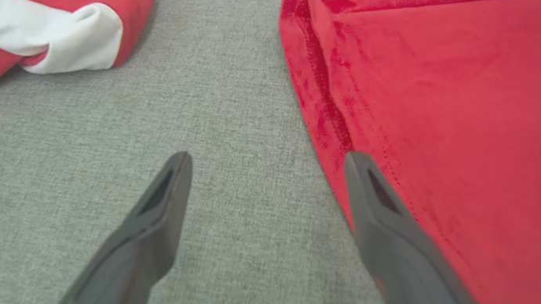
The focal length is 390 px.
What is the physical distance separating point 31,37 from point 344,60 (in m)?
0.150

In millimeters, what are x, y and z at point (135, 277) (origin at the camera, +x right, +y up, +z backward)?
(-26, -24, -72)

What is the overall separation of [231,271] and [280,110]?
7.8 centimetres

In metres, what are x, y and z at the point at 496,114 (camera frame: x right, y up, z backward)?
(0.097, 0.016, -0.163)

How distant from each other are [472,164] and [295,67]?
0.293 feet

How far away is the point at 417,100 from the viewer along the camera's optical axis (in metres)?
0.170

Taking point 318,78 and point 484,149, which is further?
point 318,78

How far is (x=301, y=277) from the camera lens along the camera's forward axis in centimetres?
13.7

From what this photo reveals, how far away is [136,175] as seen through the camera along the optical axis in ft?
0.533

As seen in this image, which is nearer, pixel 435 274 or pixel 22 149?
pixel 435 274

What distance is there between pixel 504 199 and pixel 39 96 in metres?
0.220

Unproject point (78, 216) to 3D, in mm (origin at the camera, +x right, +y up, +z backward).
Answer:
(-78, -27, -152)

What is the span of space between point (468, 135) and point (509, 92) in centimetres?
3.2

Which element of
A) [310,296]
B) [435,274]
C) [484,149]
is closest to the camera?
[435,274]

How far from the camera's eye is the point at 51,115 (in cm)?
18.4

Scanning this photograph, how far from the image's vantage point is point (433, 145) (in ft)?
0.523

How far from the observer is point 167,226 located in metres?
0.083

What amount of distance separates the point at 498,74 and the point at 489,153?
4.3cm

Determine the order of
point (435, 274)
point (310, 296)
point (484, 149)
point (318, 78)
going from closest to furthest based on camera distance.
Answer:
1. point (435, 274)
2. point (310, 296)
3. point (484, 149)
4. point (318, 78)

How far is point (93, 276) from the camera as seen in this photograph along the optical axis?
68 millimetres

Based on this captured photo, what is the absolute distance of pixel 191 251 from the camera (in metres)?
0.143

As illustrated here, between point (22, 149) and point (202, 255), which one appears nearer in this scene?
point (202, 255)

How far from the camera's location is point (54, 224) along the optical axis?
5.94 inches
